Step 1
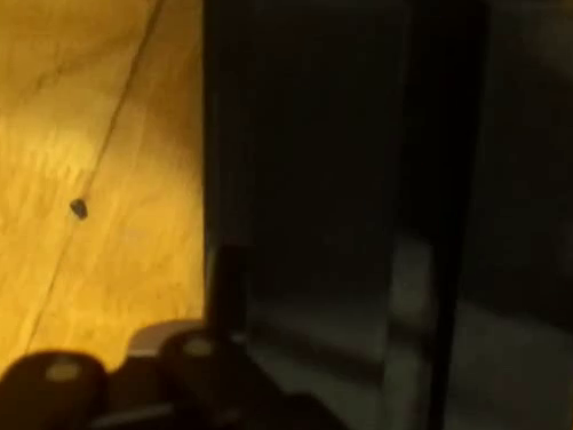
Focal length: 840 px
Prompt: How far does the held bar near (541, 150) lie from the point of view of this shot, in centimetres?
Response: The held bar near (541, 150) sits 14.0 centimetres from the camera.

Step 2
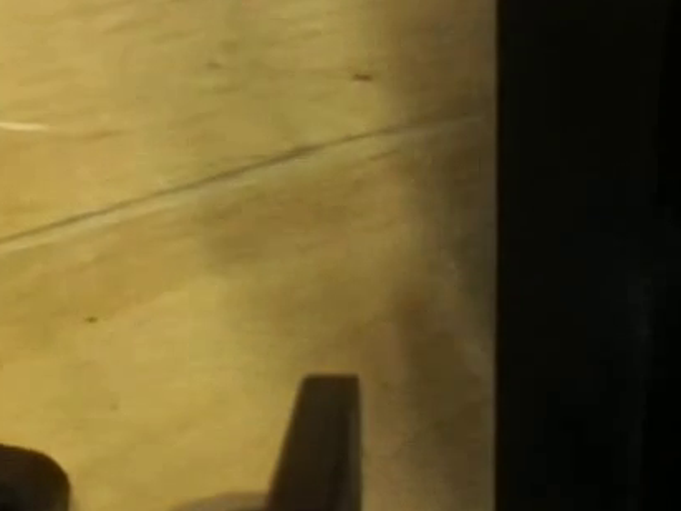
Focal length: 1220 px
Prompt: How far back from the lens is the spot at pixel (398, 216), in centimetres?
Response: From the lens, the spot at pixel (398, 216) is about 20.4 centimetres away.

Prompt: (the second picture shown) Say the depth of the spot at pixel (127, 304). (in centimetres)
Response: The distance between the camera and the spot at pixel (127, 304) comes out to 21.9 centimetres.

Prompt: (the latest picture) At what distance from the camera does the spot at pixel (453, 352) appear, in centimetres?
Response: The spot at pixel (453, 352) lies at roughly 21.4 centimetres from the camera.

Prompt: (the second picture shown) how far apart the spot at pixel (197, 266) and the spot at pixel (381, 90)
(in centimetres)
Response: The actual distance between the spot at pixel (197, 266) and the spot at pixel (381, 90) is close to 4.6 centimetres.

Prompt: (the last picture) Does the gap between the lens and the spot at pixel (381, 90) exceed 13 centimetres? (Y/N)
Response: Y

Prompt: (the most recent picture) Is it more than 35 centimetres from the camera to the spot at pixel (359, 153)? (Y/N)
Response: N

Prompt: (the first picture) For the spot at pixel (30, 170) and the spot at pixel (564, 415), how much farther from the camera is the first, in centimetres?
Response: Seen from the camera, the spot at pixel (30, 170) lies further off than the spot at pixel (564, 415) by about 5.9 centimetres.

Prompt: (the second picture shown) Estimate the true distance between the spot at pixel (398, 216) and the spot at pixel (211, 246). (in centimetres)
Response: The actual distance between the spot at pixel (398, 216) and the spot at pixel (211, 246) is close to 3.3 centimetres.

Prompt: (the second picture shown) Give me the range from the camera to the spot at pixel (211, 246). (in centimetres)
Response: The spot at pixel (211, 246) appears at a camera distance of 21.2 centimetres.

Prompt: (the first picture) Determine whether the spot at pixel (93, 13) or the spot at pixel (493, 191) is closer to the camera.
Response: In the comparison between the spot at pixel (93, 13) and the spot at pixel (493, 191), the closer to the camera is the spot at pixel (493, 191).

